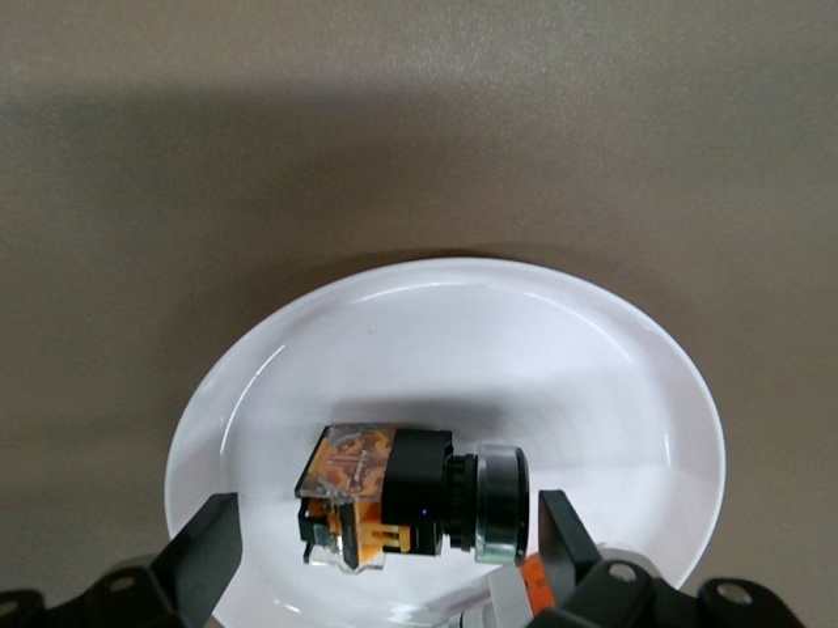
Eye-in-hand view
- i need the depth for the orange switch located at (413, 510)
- 5.7 inches.
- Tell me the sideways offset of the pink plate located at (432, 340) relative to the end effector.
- 0.6 inches to the right.
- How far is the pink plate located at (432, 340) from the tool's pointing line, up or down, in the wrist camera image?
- 2.0 inches up.
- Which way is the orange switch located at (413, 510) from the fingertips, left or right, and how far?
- 0.3 inches to the right.
